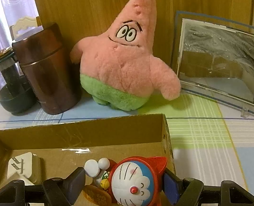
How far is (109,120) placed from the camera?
26.2 cm

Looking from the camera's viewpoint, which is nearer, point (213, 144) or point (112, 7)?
point (213, 144)

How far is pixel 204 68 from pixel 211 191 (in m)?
0.314

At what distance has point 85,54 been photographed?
0.335 m

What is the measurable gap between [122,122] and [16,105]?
0.982 ft

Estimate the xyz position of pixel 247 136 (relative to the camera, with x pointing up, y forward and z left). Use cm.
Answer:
(-5.3, 27.2, -22.5)

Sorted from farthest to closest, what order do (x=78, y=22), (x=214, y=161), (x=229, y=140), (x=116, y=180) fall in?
(x=78, y=22) → (x=229, y=140) → (x=214, y=161) → (x=116, y=180)

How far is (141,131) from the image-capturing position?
0.900 feet

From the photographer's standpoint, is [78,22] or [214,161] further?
[78,22]

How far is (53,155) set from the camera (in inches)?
11.43

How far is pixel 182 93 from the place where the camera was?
1.265ft

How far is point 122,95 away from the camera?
314 millimetres

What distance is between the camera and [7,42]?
1.180m

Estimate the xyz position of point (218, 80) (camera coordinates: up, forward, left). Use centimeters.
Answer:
(5.3, 33.3, -18.8)

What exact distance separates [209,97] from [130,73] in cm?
18.2

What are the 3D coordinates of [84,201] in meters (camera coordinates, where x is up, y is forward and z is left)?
(-0.138, 0.220, 0.061)

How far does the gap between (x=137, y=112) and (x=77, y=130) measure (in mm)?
131

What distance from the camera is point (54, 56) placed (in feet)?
1.075

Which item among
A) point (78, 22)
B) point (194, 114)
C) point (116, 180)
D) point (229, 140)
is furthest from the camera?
point (78, 22)

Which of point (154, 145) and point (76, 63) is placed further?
point (76, 63)

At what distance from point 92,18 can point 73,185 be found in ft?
1.168

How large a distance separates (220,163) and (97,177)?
0.211 m

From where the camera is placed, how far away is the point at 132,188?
0.103m
